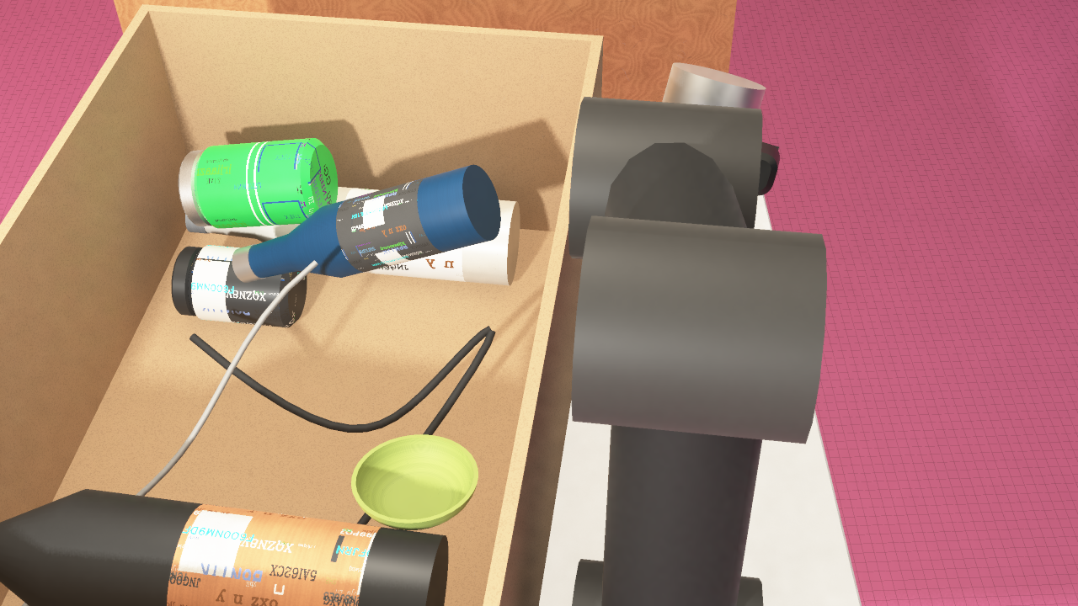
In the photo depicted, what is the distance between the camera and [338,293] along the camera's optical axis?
115.9 cm

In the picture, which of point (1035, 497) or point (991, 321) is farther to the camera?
point (991, 321)

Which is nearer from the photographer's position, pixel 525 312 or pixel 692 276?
pixel 692 276

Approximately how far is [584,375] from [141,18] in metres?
0.666

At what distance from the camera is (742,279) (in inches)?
23.30

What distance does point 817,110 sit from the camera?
2.346 meters

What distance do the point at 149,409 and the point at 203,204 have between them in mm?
179

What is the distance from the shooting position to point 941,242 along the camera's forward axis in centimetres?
209.4

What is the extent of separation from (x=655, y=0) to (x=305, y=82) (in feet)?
1.548

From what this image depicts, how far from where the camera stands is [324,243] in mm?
1006

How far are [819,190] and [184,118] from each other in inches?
51.02

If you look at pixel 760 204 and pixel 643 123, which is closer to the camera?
pixel 643 123

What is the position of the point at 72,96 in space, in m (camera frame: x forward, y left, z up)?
(2.405, 0.880, 0.390)

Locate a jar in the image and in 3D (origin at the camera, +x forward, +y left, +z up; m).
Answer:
[228, 296], at (1.089, 0.265, 0.005)

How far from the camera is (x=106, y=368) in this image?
3.532 feet

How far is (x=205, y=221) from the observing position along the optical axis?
1.107 meters

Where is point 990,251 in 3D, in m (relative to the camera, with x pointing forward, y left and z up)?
(2.078, -0.736, 0.084)

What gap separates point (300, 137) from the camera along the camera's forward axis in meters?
1.173
